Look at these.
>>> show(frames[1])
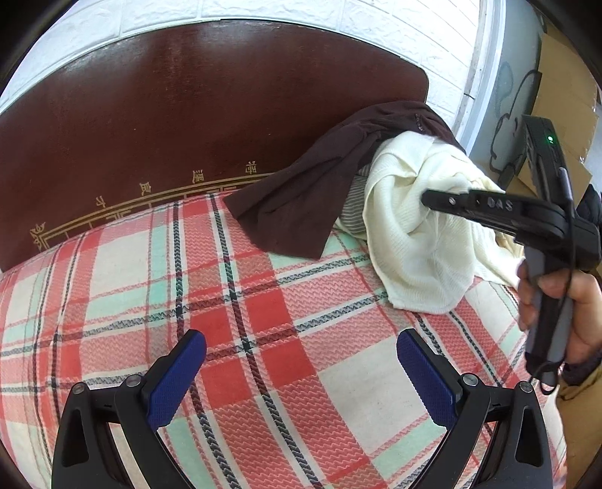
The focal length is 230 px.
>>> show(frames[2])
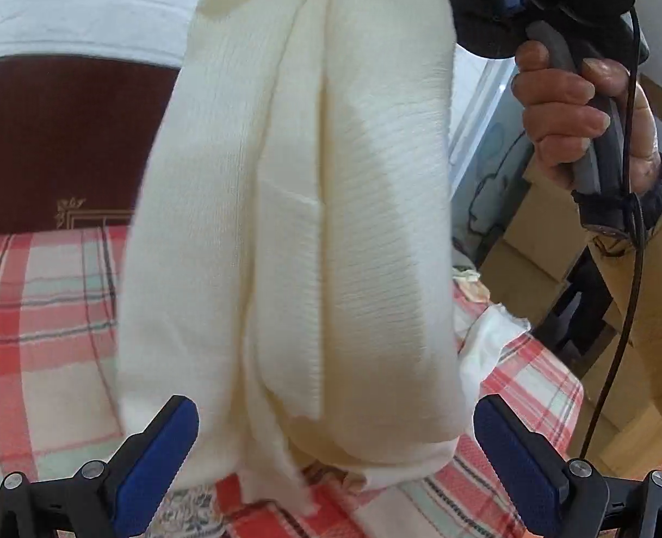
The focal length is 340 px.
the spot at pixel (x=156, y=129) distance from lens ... 42.5 centimetres
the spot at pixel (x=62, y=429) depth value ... 17.1 centimetres
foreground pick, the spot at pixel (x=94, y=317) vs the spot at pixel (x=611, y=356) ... the spot at pixel (x=94, y=317)
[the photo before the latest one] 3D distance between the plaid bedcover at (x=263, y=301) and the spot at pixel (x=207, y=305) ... 4.9 centimetres
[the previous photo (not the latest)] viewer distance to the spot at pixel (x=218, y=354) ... 15.7 centimetres
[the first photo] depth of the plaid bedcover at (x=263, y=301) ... 19.5 centimetres
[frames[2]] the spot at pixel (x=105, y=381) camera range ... 22.7 centimetres
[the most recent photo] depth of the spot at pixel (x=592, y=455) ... 95.2 centimetres
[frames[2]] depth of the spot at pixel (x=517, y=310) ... 123.6 centimetres
